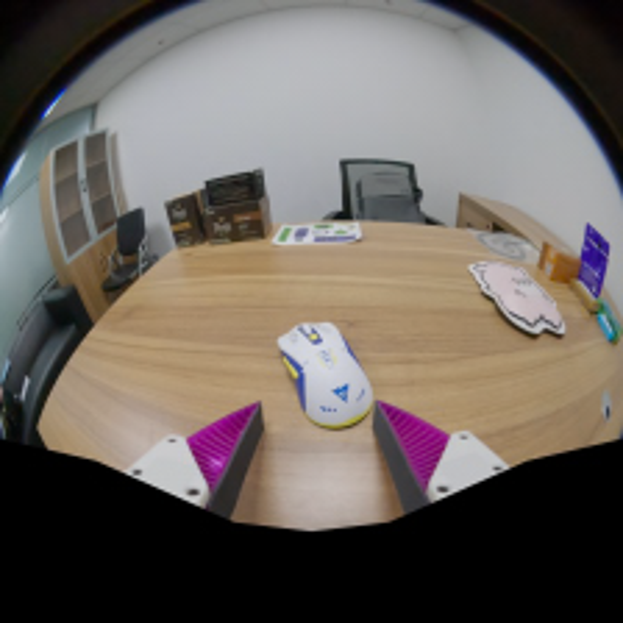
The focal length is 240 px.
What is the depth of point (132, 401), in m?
0.209
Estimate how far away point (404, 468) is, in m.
0.082
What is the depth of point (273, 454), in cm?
17.2
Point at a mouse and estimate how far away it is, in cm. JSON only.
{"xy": [335, 390], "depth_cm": 19.1}
